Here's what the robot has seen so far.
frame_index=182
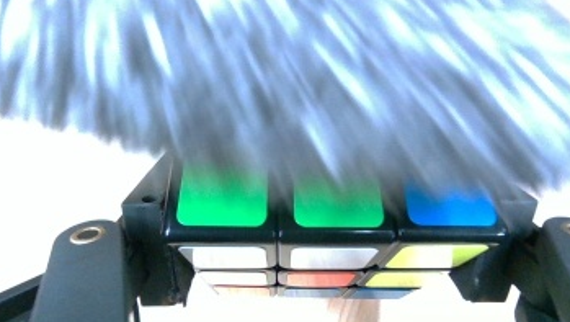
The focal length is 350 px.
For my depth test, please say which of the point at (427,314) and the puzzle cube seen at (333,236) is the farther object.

the point at (427,314)

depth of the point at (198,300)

approximately 13.5 cm

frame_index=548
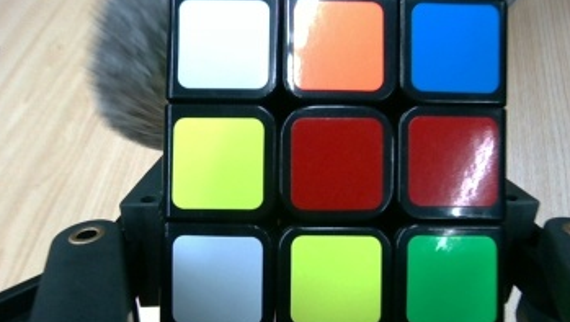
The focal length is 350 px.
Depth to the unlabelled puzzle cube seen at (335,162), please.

approximately 6.7 cm

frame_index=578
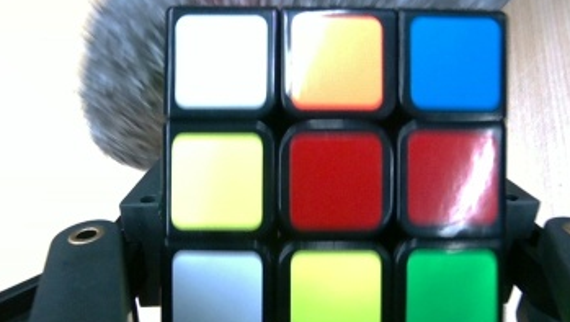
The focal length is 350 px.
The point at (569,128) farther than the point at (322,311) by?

approximately 10.4 cm

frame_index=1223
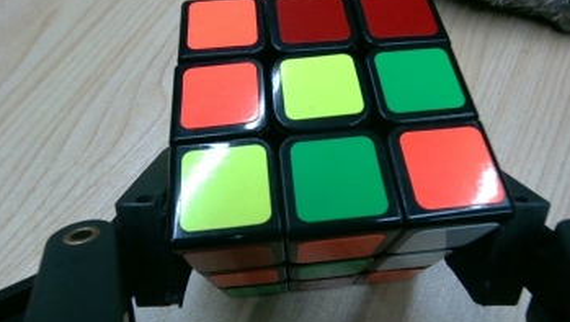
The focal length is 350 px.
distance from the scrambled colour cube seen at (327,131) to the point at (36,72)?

approximately 14.0 cm

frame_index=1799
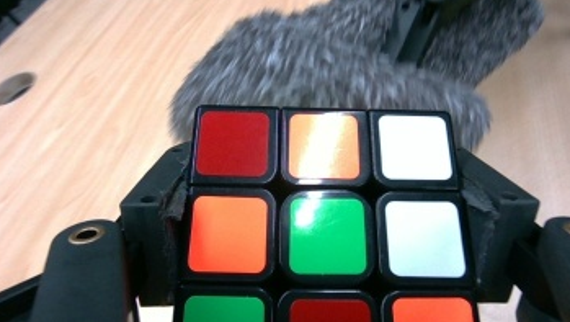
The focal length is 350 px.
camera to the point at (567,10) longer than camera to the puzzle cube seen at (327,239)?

yes

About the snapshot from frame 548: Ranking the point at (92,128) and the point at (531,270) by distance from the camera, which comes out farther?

the point at (92,128)

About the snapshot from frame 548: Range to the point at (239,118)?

approximately 6.8 cm

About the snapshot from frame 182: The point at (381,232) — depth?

approximately 6.9 cm

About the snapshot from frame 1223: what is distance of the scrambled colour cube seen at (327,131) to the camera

approximately 6.5 cm

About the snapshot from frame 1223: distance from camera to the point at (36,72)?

approximately 14.6 cm

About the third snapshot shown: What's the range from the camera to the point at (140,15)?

approximately 7.7 cm

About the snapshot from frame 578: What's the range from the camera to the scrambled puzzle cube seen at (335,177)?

approximately 6.5 cm

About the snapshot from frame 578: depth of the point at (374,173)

approximately 6.5 cm

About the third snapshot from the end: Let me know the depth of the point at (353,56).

approximately 6.4 cm

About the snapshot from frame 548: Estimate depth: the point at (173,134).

approximately 6.8 cm

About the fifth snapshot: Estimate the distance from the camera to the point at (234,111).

approximately 8.3 cm

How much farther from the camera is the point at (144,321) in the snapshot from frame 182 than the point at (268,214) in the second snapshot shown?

6.7 cm

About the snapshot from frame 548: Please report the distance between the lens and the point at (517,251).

approximately 7.2 cm

